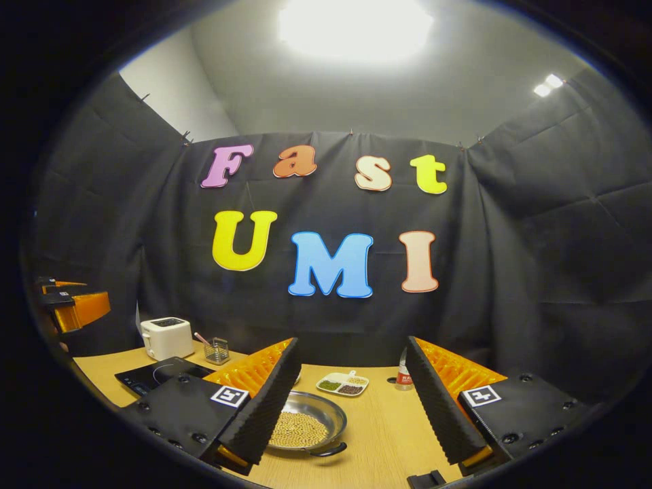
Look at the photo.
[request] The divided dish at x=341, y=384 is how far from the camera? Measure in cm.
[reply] Around 60.0 cm.
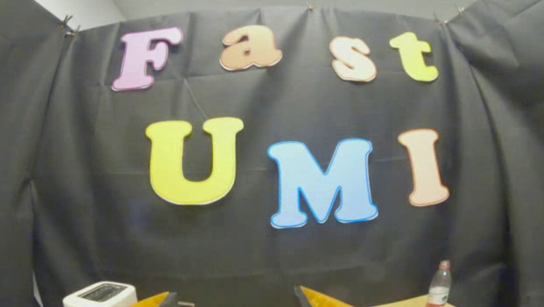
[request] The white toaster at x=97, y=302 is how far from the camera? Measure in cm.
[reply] Around 51.9 cm.
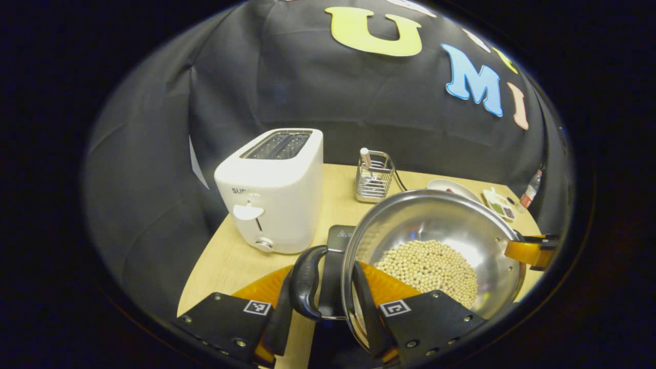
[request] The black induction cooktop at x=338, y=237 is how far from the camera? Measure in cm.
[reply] Around 24.2 cm.
